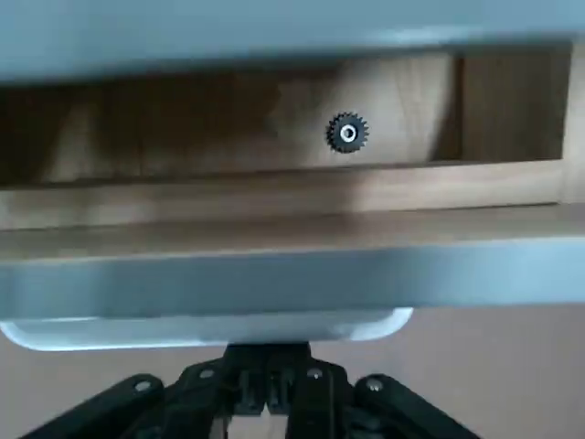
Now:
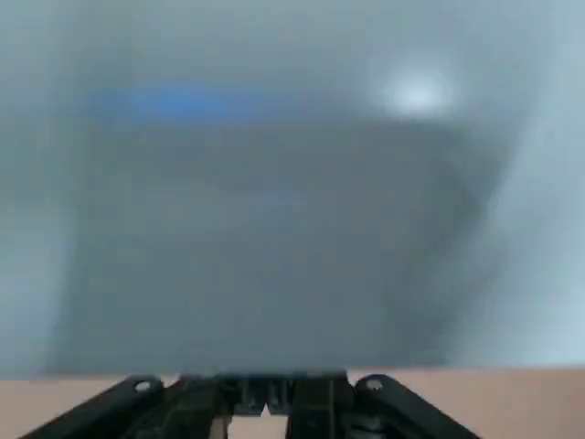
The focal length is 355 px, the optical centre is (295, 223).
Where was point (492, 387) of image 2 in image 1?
[502, 349]
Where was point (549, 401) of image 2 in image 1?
[562, 364]
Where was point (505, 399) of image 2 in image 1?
[517, 361]
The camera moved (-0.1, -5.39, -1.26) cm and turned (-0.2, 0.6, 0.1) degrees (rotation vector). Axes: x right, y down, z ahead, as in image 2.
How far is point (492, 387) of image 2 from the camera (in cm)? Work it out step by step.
In image 1: (502, 349)
Lens distortion: small
Without the rotation = (502, 349) rotated by (0.2, -0.6, -0.1) degrees = (497, 346)
Shift in y = 346 − 387 = -41 px
Pixels from centre = 346 − 223 = 123 px
Depth = (focal length × move down − pixels from centre × move ahead) / shift = (355 × (-5.39) − 123 × (-1.26)) / (-41) = (-1913.45 − (-154.98)) / (-41) = -1758.47 / (-41) = 42.9 cm
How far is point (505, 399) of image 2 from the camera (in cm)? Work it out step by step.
In image 1: (517, 361)
Lens distortion: small
Without the rotation = (517, 361) rotated by (0.2, -0.6, -0.1) degrees = (512, 358)
Shift in y = 358 − 399 = -41 px
Pixels from centre = 358 − 223 = 135 px
Depth = (focal length × move down − pixels from centre × move ahead) / shift = (355 × (-5.39) − 135 × (-1.26)) / (-41) = (-1913.45 − (-170.1)) / (-41) = -1743.35 / (-41) = 42.5 cm
